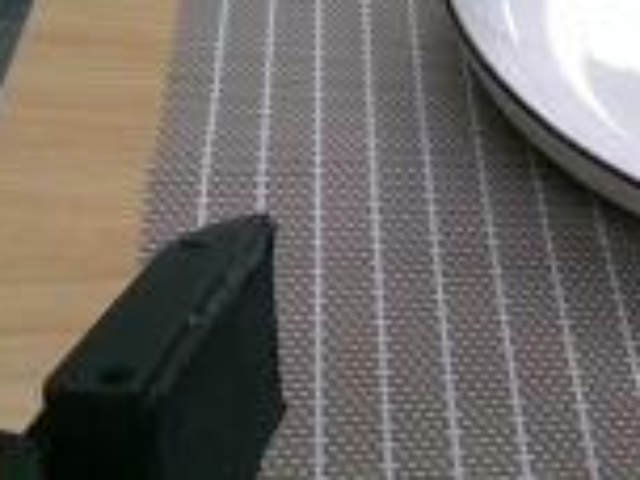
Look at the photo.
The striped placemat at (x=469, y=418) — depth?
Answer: I'd estimate 17.4 centimeters.
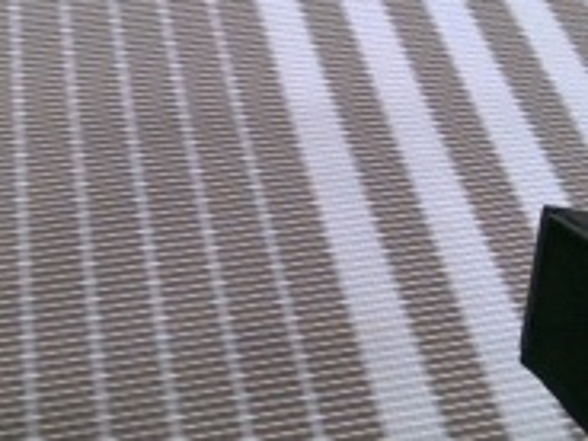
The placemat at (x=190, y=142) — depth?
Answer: I'd estimate 15.7 centimeters.
